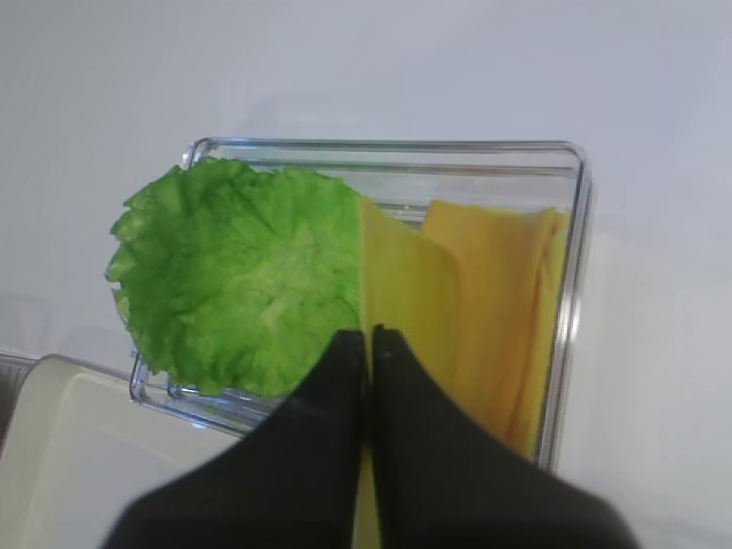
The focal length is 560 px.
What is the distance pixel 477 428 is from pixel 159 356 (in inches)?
8.59

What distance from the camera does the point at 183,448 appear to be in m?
0.33

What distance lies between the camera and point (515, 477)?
0.207 feet

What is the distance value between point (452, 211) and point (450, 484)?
206mm

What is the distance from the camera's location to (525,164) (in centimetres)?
23.0

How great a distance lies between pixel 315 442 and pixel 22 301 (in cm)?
44.9

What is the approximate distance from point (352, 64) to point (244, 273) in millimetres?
151

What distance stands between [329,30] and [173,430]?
10.59 inches

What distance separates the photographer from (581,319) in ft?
0.83

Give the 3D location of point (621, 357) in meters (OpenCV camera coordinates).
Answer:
(0.108, 0.043, 0.242)

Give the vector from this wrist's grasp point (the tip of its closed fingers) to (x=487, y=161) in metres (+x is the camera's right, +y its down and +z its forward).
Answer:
(0.052, -0.074, 0.123)

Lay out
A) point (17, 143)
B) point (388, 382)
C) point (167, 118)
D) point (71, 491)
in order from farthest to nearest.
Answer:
point (17, 143) > point (167, 118) > point (71, 491) > point (388, 382)

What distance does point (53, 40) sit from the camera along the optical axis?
1.671 ft

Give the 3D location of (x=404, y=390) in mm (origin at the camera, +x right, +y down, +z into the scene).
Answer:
(6, 21, 89)

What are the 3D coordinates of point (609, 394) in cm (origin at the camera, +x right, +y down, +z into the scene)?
(10.2, 5.8, 24.0)

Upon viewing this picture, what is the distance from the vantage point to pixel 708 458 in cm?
21.9

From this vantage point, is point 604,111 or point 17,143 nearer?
point 604,111

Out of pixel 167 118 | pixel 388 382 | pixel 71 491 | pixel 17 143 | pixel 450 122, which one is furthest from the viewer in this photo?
pixel 17 143

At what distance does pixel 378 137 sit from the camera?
1.068ft

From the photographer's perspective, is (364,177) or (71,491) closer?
(364,177)

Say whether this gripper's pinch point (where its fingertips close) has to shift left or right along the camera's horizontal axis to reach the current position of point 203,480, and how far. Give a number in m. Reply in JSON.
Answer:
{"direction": "left", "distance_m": 0.018}

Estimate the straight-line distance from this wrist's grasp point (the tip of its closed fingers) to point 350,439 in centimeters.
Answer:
4.3

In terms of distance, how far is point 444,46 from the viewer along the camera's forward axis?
320 mm

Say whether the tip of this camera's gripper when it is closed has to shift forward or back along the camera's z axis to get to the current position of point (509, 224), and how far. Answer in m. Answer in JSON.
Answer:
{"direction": "forward", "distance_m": 0.106}

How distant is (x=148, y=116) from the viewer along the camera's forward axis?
1.390 feet

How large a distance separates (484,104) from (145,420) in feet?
0.91

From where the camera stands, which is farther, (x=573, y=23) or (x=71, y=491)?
(x=71, y=491)
